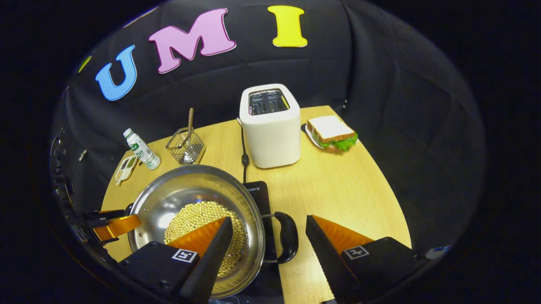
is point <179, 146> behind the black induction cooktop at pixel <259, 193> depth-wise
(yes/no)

yes

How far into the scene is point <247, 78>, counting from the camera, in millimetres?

591 millimetres

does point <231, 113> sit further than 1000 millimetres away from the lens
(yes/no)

no

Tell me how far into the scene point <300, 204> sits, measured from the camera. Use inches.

11.6 inches

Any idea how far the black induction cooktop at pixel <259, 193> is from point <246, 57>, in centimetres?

61.0 centimetres

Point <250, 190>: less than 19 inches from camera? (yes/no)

yes

